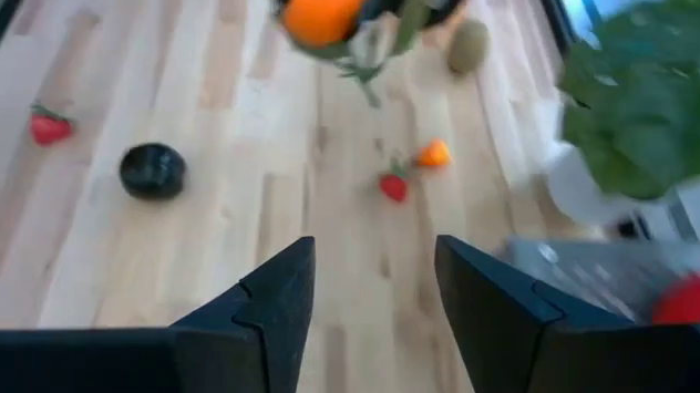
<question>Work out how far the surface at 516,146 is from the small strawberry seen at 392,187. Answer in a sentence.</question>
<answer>The distance from the surface at 516,146 to the small strawberry seen at 392,187 is 18.0 centimeters.</answer>
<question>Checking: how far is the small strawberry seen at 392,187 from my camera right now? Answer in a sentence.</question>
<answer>In camera coordinates, the small strawberry seen at 392,187 has a depth of 38.0 centimeters.</answer>
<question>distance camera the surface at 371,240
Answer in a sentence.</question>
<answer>The photo places the surface at 371,240 at a depth of 37.1 centimeters.</answer>
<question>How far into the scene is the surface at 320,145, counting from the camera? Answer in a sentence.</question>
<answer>The estimated depth of the surface at 320,145 from the camera is 41.1 centimeters.</answer>
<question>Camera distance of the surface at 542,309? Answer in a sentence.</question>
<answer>The surface at 542,309 appears at a camera distance of 6.3 centimeters.</answer>
